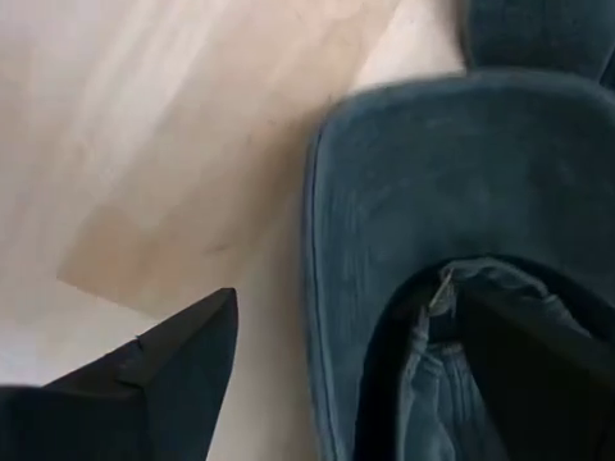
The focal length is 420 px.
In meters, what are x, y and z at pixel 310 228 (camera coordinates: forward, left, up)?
(0.117, -0.001, 0.000)

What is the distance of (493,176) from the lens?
16.5cm

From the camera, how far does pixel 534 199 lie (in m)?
0.170

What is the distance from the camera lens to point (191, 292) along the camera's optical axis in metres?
0.129

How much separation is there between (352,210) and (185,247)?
56mm

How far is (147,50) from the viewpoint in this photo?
0.111 meters

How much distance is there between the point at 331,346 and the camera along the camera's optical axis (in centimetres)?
12.0

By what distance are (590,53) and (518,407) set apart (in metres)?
0.157

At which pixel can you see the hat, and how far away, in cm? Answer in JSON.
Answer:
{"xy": [495, 192], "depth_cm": 16.6}

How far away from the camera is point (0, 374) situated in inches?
4.09

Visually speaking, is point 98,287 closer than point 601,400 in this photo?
No

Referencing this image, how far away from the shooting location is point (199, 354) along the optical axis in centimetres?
7.7

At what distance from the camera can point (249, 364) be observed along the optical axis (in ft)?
0.477

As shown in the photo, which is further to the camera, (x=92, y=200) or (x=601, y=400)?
(x=92, y=200)

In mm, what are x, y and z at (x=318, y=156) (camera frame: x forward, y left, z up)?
(122, -3, 22)

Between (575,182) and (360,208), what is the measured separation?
0.312 feet

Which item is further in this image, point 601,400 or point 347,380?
point 347,380

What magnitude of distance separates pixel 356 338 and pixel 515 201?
0.089m
